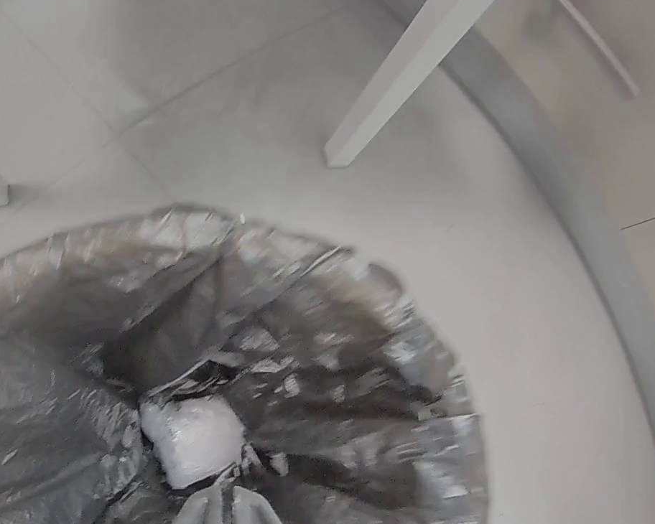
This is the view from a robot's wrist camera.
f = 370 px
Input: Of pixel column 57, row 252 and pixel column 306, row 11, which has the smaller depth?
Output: pixel column 57, row 252
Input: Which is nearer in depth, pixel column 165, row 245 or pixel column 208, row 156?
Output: pixel column 165, row 245
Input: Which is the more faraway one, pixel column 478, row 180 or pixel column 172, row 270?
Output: pixel column 478, row 180
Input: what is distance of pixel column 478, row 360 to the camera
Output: 458 millimeters
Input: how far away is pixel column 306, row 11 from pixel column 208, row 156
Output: 289 millimeters
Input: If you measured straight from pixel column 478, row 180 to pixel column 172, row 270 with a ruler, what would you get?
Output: 511 millimeters
